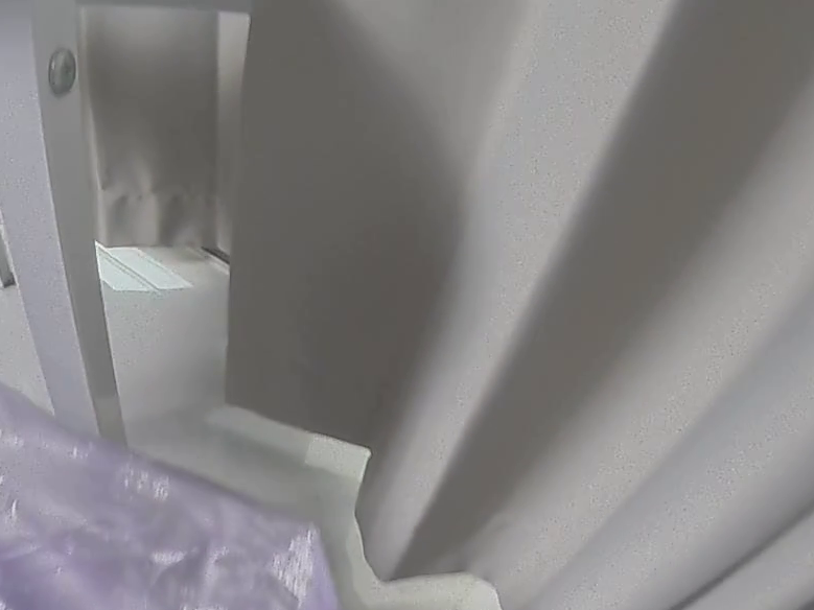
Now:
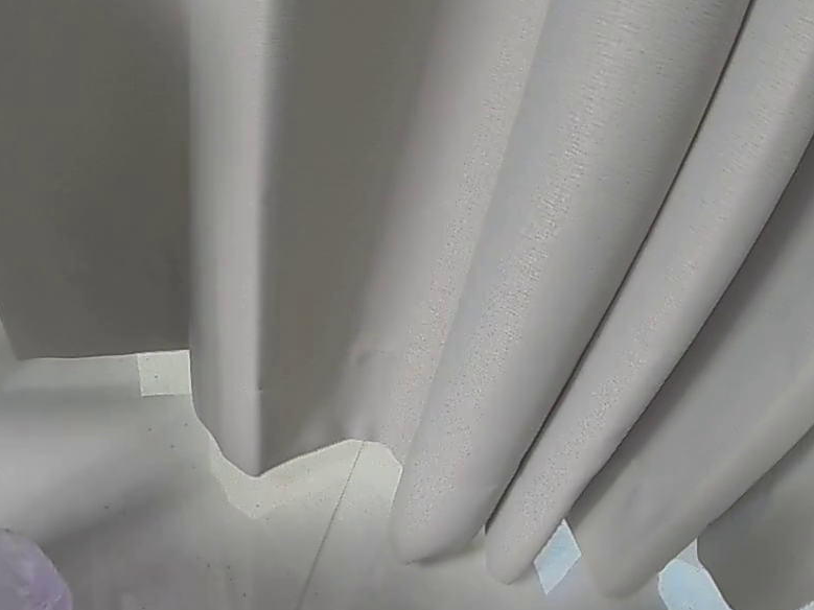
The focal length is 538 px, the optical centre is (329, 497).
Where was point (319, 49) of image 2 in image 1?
[555, 338]
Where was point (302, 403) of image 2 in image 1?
[446, 539]
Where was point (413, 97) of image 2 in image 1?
[610, 382]
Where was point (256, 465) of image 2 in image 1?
[391, 572]
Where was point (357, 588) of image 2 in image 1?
out of view
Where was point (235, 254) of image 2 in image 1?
[443, 442]
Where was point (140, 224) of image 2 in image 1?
[367, 351]
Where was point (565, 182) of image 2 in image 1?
[685, 512]
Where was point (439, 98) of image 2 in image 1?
[628, 392]
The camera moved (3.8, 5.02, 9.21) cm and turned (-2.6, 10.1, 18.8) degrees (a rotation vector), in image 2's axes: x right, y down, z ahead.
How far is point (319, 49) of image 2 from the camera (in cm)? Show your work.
In image 1: (555, 338)
Lens distortion: too large to triangulate
Estimated depth ≈ 16.1 cm
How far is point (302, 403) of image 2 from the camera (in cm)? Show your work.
In image 1: (446, 539)
Lens distortion: small
Without the rotation = (446, 539) rotated by (2.6, -10.1, -18.8) degrees = (354, 490)
Shift in y = 490 − 403 = 87 px
Pixels from centre = 490 − 497 = -7 px
Depth = (focal length × move down − pixels from centre × move ahead) ÷ shift = (538 × 5.02 − (-7) × 9.21) ÷ 87 = (2700.76 − (-64.47)) ÷ 87 = 2765.23 ÷ 87 = 31.8 cm
